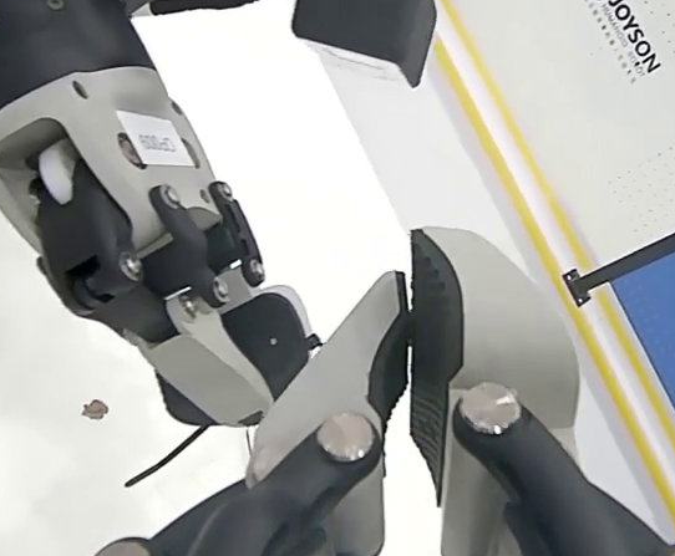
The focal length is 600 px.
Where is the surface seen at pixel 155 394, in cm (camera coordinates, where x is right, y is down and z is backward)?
(-11.3, 7.6, -39.9)

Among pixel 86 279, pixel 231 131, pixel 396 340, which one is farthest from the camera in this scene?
pixel 231 131

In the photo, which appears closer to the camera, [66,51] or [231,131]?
[66,51]

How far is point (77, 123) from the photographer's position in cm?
19.6

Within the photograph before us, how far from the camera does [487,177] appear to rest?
1.99 metres

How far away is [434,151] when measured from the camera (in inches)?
72.40

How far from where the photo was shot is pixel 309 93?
1.987 feet

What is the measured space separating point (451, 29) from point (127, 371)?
6.612 feet

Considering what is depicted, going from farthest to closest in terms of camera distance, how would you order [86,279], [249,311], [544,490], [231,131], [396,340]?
[231,131], [249,311], [86,279], [396,340], [544,490]

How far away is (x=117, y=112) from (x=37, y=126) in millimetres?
23

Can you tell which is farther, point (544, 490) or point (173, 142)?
point (173, 142)

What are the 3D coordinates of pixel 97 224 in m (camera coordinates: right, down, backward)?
(-0.074, -0.014, -0.198)

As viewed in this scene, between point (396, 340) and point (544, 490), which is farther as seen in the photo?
point (396, 340)

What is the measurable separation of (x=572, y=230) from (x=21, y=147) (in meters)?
2.01

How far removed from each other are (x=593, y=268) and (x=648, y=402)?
0.49 m

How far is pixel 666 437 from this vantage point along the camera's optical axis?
1.95m

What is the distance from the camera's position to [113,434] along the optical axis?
375mm

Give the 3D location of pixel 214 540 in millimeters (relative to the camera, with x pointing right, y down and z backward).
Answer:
(-15, 32, -77)

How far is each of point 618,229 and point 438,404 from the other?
2011 mm

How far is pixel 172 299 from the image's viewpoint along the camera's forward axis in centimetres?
20.6

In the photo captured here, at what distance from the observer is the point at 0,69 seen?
20.4cm

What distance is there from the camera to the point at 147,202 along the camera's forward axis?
8.01 inches

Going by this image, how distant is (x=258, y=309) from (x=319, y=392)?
0.430ft
